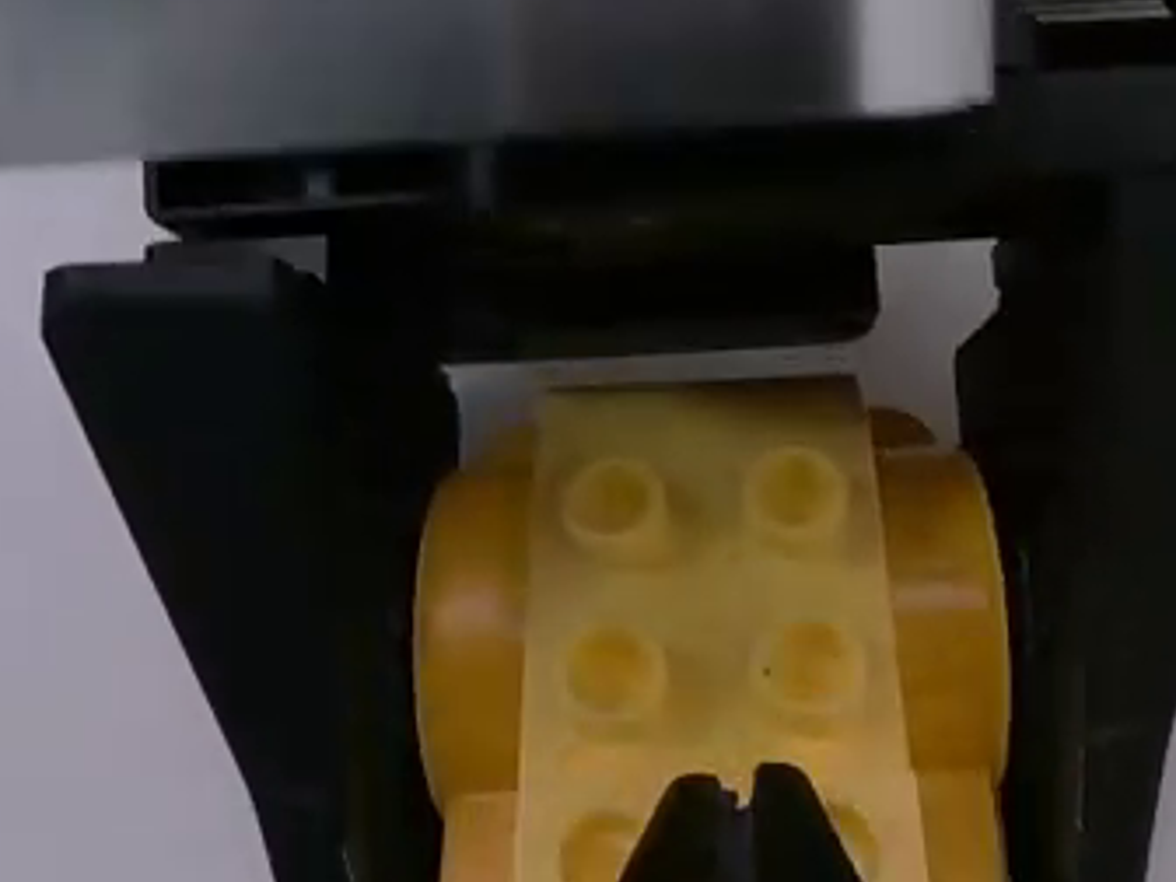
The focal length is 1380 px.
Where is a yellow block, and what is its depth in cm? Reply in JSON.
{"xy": [708, 593], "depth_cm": 11.6}
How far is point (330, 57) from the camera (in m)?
0.05
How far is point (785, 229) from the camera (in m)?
0.11
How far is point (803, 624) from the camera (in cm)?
11.3
